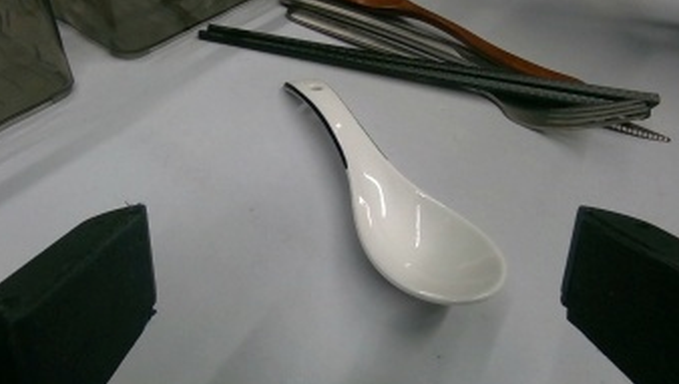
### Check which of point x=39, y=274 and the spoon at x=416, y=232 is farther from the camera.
I'd go with the spoon at x=416, y=232.

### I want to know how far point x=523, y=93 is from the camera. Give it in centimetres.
I'd say 22.9cm.

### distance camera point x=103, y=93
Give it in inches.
Roughly 7.3in from the viewpoint.

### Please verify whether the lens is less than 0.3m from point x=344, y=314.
Yep.

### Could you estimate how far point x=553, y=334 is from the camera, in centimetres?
Estimated at 15.1cm.

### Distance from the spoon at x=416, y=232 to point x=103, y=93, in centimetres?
They're about 14.6cm apart.

